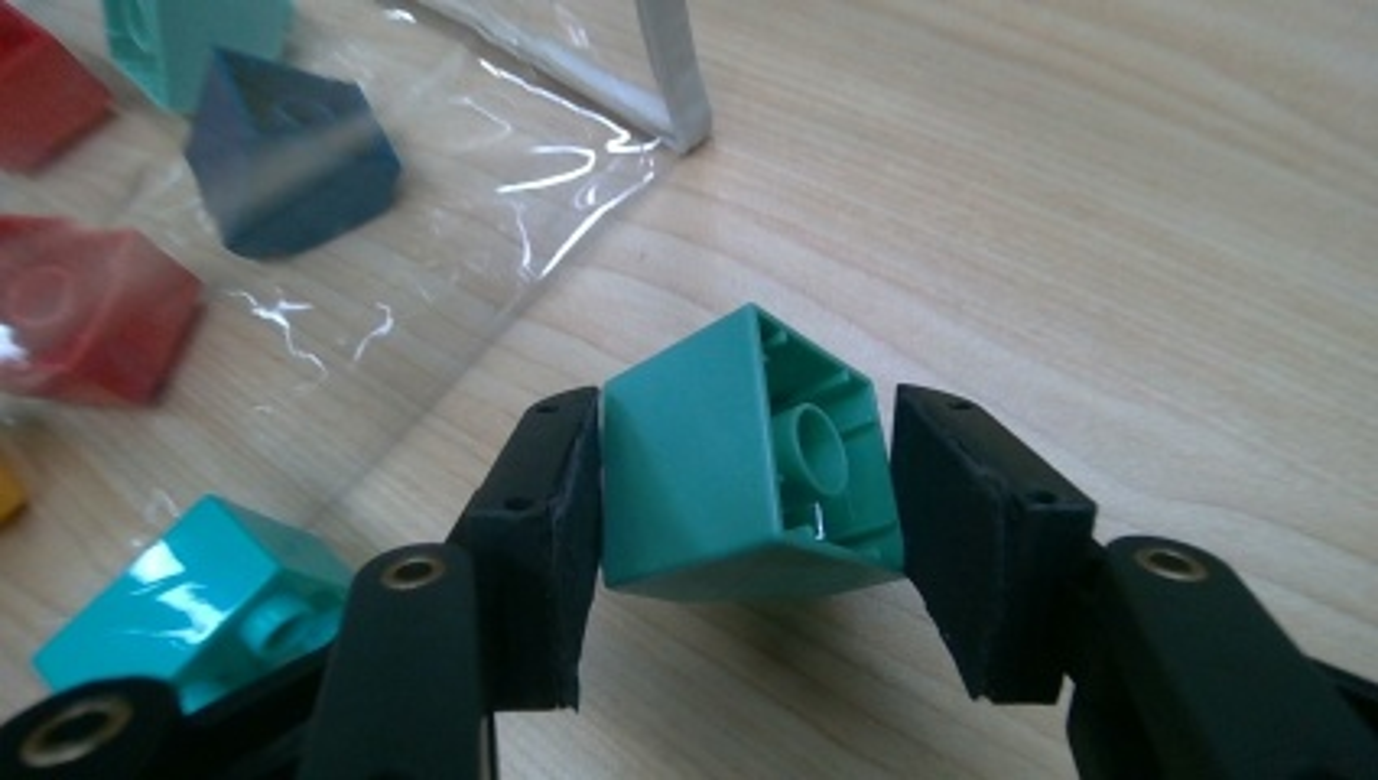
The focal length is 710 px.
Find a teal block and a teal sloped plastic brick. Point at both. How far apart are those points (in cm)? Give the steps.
Teal block: at (749, 511), depth ≈ 7.7 cm
Teal sloped plastic brick: at (164, 47), depth ≈ 16.6 cm
Difference in the image plane ≈ 16.2 cm
Depth difference = 16.6 - 7.7 = 8.9 cm
Distance = √(difference in the image plane² + depth difference²) = √(16.2² + 8.9²) = 18.5 cm
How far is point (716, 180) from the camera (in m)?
0.166
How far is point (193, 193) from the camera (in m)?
0.175
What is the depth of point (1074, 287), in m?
0.148
